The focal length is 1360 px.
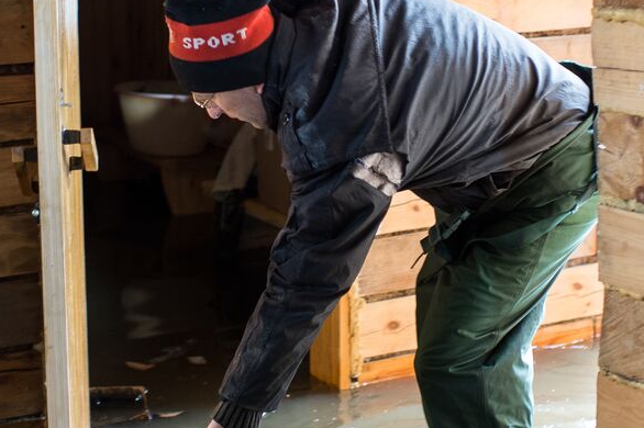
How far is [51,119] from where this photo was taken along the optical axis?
318cm

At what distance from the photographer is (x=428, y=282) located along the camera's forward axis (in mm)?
3553

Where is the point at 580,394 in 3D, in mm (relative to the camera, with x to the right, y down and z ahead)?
(861, 601, 4555)

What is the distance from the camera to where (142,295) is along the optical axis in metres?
5.61

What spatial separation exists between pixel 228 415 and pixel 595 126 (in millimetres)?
1259

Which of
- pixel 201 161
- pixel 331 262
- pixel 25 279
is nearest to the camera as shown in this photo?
pixel 331 262

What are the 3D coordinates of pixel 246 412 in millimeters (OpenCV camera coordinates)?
(-146, 384, 2639)

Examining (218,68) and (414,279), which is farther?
(414,279)

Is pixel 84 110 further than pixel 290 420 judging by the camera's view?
Yes

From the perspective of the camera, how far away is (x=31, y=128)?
399cm

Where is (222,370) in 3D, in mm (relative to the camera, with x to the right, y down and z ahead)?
(-346, 544, 4731)

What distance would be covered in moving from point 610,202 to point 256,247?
3948mm

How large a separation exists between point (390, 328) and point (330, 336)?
0.21m

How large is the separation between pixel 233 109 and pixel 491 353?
3.47ft

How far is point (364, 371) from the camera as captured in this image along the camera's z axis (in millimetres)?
4654

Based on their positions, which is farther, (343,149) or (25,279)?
(25,279)

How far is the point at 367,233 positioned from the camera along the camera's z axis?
2690 millimetres

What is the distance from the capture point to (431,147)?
118 inches

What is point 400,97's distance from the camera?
2.86 m

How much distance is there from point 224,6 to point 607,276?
89 cm

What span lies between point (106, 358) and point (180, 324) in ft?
1.46

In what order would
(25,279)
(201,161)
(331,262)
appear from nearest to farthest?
1. (331,262)
2. (25,279)
3. (201,161)

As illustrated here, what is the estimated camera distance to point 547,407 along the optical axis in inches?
174
